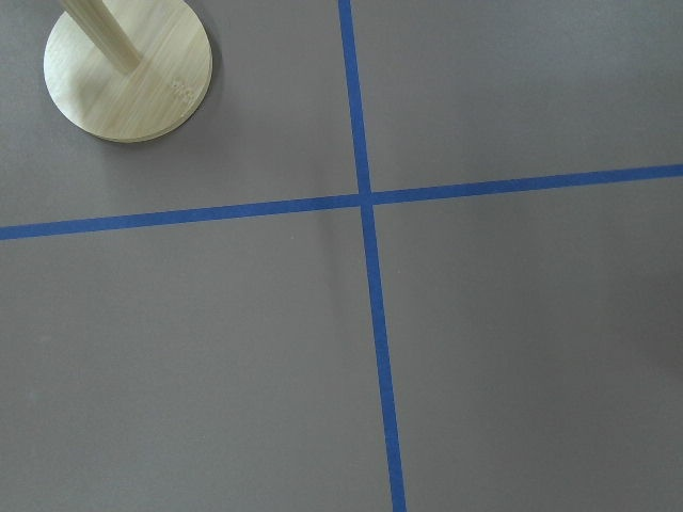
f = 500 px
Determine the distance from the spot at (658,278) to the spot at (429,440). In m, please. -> The Euclidean distance from the spot at (658,278) to the spot at (429,440) measures 0.222 metres.
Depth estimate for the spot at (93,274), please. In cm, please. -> The estimated depth of the spot at (93,274) from the camera is 37.7 centimetres.
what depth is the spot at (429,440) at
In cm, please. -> The estimated depth of the spot at (429,440) from the camera is 37.5 centimetres.
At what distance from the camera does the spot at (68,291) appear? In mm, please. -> Along the camera's viewing axis, the spot at (68,291) is 375 millimetres out.
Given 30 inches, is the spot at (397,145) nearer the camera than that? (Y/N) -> Y.
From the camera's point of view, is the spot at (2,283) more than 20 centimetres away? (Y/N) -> Y.
